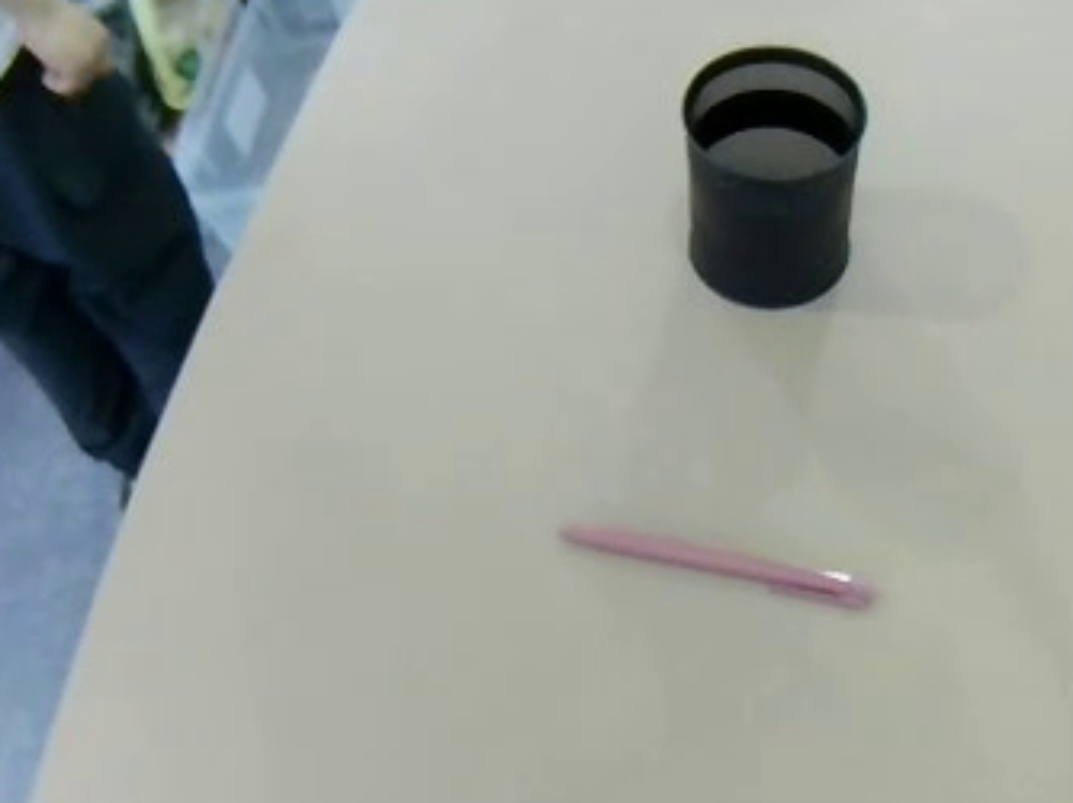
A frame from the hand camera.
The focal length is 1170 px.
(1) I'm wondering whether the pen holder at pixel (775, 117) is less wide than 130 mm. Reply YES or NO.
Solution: YES
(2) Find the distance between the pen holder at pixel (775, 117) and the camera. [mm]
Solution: 525 mm
